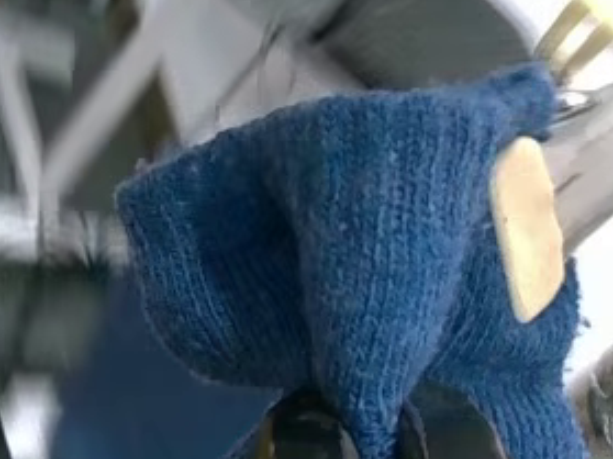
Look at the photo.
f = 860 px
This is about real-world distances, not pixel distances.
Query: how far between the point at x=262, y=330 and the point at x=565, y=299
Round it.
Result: approximately 4 cm
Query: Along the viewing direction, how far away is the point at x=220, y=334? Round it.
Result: approximately 10 cm
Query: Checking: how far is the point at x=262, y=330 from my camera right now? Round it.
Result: approximately 10 cm
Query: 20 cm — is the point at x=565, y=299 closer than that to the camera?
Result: yes
